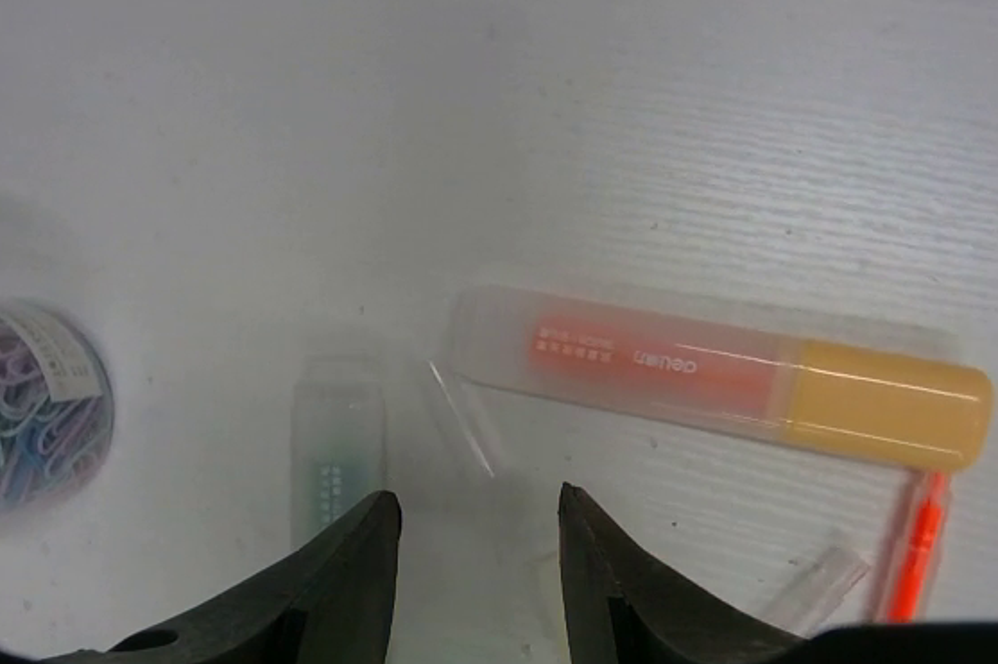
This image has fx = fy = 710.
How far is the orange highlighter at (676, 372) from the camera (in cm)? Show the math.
Physical size: about 12.2 cm
Edges: (449, 334), (990, 425)
Apparent size = sqrt((990 - 449)^2 + (425 - 334)^2) = 549 px
Distance = focal length * physical size / apparent size = 710 * 12.2 / 549 = 15.8 cm
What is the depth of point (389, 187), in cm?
17.6
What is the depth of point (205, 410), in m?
0.191
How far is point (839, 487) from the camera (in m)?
0.169
